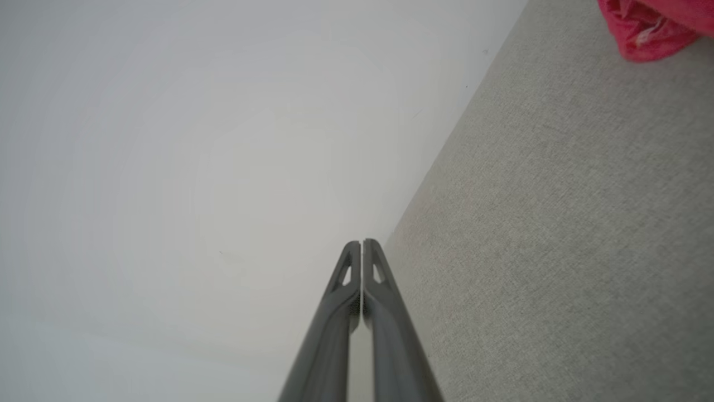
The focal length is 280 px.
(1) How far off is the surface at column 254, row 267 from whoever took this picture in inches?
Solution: 28.1 inches
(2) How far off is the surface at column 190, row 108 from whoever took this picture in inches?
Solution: 20.8 inches
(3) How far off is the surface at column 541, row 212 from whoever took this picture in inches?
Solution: 7.7 inches
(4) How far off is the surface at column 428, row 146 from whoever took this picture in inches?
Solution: 23.0 inches
